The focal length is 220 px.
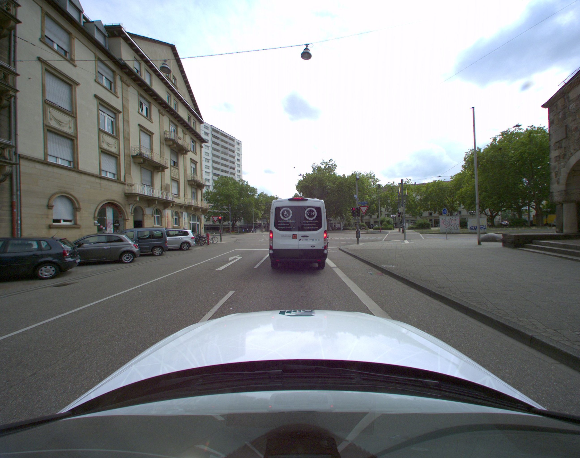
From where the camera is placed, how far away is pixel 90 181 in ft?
50.9

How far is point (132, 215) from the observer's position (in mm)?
19397

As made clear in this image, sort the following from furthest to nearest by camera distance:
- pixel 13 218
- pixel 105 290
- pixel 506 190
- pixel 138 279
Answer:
pixel 506 190
pixel 13 218
pixel 138 279
pixel 105 290

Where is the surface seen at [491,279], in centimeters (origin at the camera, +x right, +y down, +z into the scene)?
(477, 123, 523)

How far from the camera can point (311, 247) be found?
23.6 ft

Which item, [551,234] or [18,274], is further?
[551,234]

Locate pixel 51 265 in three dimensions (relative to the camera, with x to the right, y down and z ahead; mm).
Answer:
(-8639, 1326, 7721)

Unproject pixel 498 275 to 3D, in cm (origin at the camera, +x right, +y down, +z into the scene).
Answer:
(521, 120, 553)

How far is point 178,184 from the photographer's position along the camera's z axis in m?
27.5

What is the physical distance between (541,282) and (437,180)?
8443 centimetres

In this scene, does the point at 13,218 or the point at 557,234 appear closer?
the point at 557,234

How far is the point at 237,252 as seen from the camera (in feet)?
48.4

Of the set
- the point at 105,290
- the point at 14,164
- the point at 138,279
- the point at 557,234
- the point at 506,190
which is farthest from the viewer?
the point at 506,190

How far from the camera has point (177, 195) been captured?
2749cm

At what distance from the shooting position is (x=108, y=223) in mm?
17409

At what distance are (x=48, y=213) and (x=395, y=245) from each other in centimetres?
2183

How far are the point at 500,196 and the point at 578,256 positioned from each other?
200ft

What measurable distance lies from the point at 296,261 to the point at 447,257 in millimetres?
5990

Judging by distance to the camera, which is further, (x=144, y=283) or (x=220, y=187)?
(x=220, y=187)

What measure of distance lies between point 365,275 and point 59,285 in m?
9.99

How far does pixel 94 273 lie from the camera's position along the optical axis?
870cm

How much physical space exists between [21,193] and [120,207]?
6.67 metres

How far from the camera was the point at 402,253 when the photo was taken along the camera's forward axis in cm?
1028
